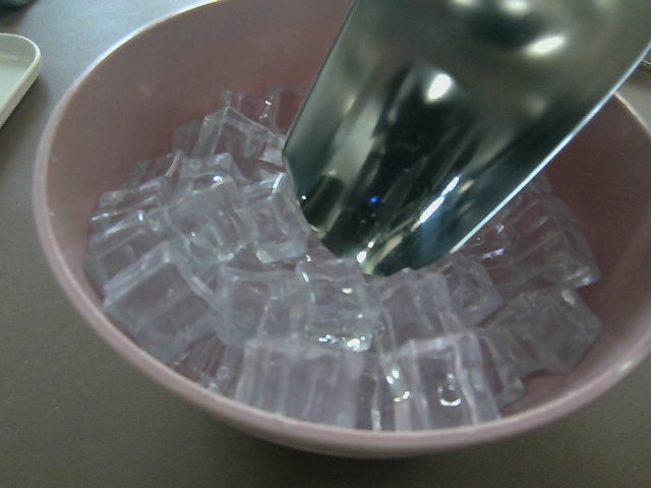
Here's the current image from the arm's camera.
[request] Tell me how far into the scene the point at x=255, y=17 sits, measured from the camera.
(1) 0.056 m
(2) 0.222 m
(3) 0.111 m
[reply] 2
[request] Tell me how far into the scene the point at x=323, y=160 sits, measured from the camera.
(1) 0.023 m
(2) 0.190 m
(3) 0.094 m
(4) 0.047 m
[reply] 2
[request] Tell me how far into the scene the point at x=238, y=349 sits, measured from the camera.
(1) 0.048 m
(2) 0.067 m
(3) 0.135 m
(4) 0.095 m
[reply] 3
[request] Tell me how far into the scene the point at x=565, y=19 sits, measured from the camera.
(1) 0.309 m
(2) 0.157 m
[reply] 2
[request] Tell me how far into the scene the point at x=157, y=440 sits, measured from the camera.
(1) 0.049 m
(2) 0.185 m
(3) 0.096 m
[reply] 2
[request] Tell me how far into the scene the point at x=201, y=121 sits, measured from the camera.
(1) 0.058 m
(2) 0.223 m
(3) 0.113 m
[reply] 2
